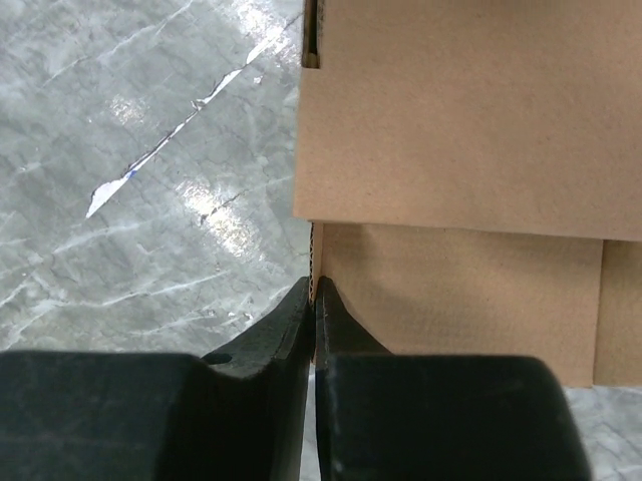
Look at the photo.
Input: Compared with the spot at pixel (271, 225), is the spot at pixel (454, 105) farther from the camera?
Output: No.
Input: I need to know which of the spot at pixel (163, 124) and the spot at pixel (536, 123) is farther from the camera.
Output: spot at pixel (163, 124)
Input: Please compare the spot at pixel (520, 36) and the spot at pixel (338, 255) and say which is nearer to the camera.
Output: spot at pixel (520, 36)
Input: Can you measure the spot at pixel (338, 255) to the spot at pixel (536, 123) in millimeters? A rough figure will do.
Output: 81
